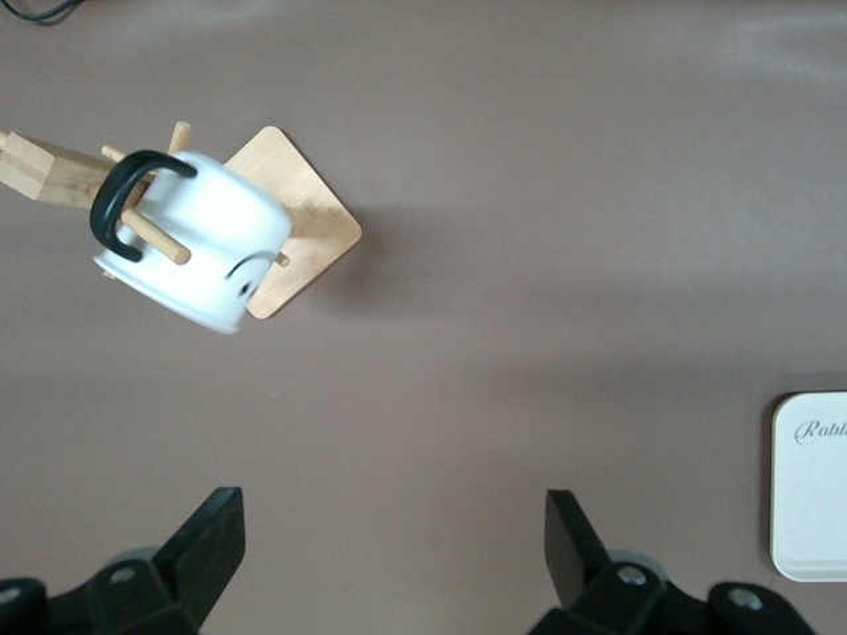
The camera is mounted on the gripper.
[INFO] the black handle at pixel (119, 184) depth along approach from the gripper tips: 4.4 in
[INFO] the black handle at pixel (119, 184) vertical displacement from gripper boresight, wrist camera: 4.9 in up
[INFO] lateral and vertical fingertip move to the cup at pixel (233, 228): 4.1 in left / 4.2 in up
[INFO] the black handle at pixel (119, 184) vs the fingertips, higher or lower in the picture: higher
